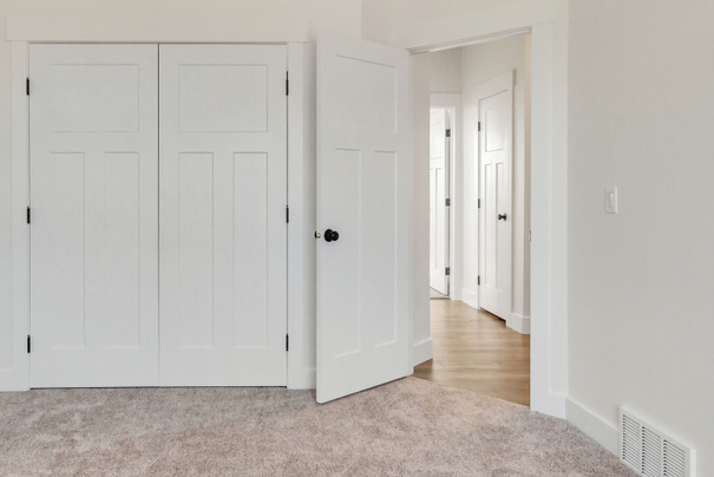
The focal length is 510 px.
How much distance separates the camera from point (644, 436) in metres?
2.25

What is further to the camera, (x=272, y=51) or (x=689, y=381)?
(x=272, y=51)

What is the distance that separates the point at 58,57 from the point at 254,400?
6.89ft

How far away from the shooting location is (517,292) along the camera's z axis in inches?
172

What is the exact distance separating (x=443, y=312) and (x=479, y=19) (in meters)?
2.78

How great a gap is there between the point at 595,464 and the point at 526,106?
2.59 m

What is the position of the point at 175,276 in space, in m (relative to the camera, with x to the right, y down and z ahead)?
(-1.01, 0.21, 2.71)

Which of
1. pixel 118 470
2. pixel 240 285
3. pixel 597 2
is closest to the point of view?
pixel 118 470

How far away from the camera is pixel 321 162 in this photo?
8.41 ft

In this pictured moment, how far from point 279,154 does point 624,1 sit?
166 cm

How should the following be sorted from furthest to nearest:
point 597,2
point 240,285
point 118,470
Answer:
1. point 240,285
2. point 597,2
3. point 118,470

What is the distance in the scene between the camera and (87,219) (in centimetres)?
258

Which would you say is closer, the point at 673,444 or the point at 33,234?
the point at 673,444

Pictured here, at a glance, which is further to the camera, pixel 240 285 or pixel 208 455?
pixel 240 285

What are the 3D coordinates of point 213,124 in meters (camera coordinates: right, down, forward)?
(-0.79, -0.62, 2.65)

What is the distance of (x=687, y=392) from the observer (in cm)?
209

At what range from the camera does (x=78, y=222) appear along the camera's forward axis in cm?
257

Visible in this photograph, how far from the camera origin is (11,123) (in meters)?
2.43

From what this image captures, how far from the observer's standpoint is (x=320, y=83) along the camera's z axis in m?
2.51

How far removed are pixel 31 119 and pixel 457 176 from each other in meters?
3.85

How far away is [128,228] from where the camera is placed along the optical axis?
2.63 m

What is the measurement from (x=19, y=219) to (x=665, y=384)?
2.99 m

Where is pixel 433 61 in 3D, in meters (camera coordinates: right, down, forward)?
(0.70, -1.72, 5.02)
